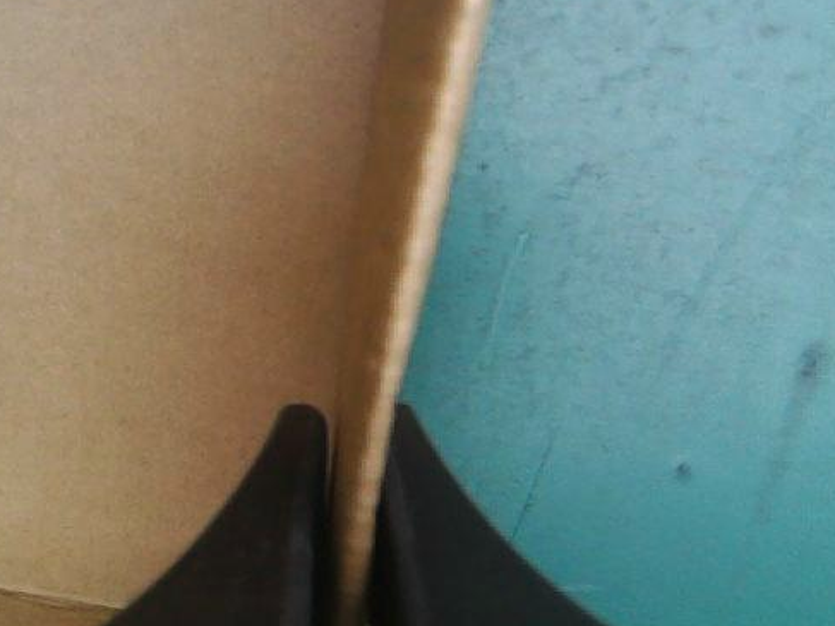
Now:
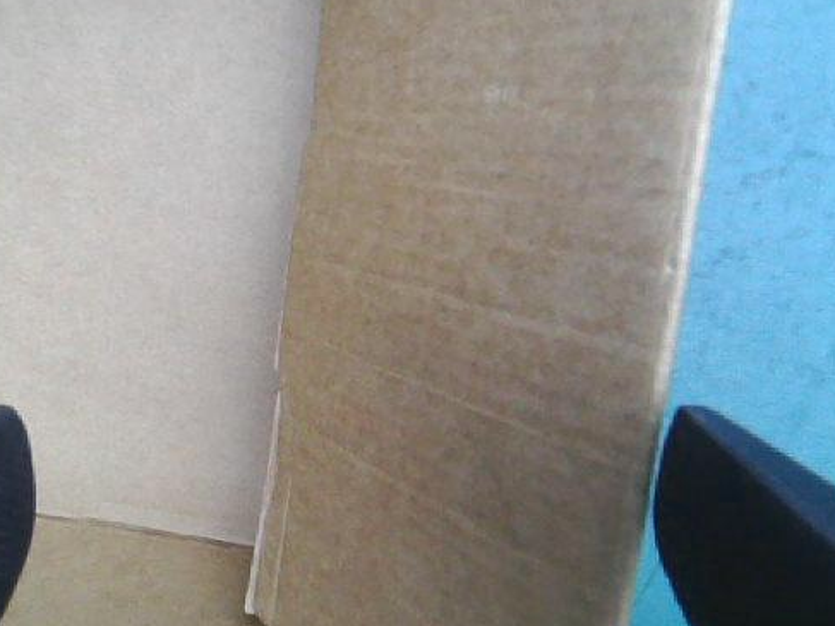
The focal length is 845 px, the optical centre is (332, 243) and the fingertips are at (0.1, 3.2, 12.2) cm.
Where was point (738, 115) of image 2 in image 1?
[594, 6]
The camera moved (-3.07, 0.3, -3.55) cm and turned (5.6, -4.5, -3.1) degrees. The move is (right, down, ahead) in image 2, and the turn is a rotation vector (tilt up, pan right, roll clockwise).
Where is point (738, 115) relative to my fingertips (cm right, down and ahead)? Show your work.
Match in image 1: (594, 6)
Lens distortion: small
With the camera's turn undone = (594, 6) rotated by (-5.6, 4.5, 3.1) degrees = (673, 104)
Parallax in x = 673 - 738 = -65 px
Pixels from centre = 673 - 332 = 341 px
Depth = (focal length * move right - pixels from centre * move ahead) / parallax = (845 * (-3.07) - 341 * (-3.55)) / (-65) = (-2594.15 - (-1210.55)) / (-65) = -1383.6 / (-65) = 21.3 cm
Right of the camera = (x - centre x) * depth / focal length = (738 - 332) * 21.3 / 845 = 10.2 cm
Down from the camera = (y - centre y) * depth / focal length = (115 - 243) * 21.3 / 845 = -3.2 cm
Offset = (right, down, depth) - fingertips = (10.2, -3.2, 21.3) - (0.1, 3.2, 12.2) = (10.1, -6.4, 9.1) cm
If I closed now, would that point be between the fingertips? no
